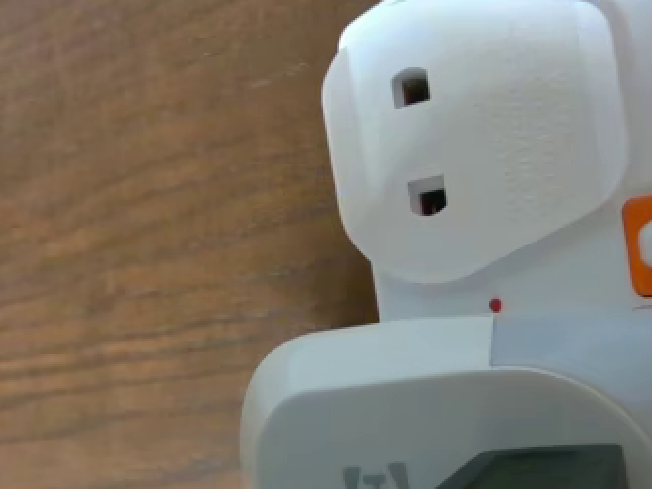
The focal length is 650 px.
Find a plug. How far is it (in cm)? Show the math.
Position in the image: (472, 103)
Opposite edges: (332, 155), (622, 109)
Apparent size = √((622 - 332)² + (155 - 109)²) = 294 px
Real size ≈ 4.6 cm
Depth = focal length × real size / apparent size = 650 × 4.6 / 294 = 10.2 cm
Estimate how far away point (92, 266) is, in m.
0.16
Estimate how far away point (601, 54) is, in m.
0.10
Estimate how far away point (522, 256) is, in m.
0.10
